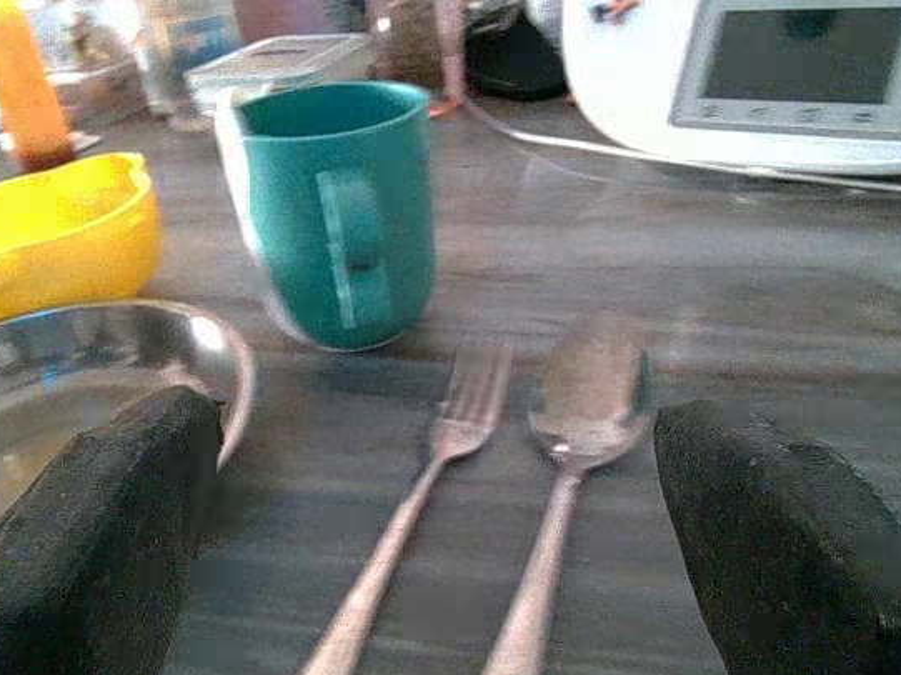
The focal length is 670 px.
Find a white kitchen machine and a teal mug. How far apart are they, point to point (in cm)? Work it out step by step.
White kitchen machine: at (781, 84), depth ≈ 35.5 cm
Teal mug: at (327, 162), depth ≈ 22.0 cm
Gap across the image ≈ 24.2 cm
Depth gap = 35.5 - 22.0 = 13.5 cm
Straight-line distance = √(gap across the image² + depth gap²) = √(24.2² + 13.5²) = 27.7 cm
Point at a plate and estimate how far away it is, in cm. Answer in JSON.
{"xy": [0, 392], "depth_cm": 26.0}
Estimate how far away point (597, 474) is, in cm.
20.3
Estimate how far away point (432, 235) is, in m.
0.26
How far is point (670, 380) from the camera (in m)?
0.24
